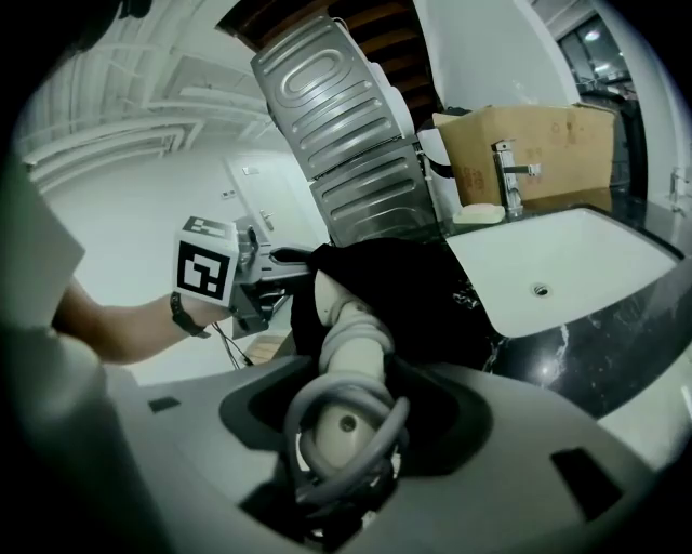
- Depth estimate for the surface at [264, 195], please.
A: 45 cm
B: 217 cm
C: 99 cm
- B
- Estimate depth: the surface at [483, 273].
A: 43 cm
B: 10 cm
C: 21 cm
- C
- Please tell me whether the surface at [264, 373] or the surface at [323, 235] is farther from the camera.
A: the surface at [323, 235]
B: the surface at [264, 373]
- A
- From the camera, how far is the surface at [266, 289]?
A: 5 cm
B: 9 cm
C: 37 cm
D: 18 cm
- D
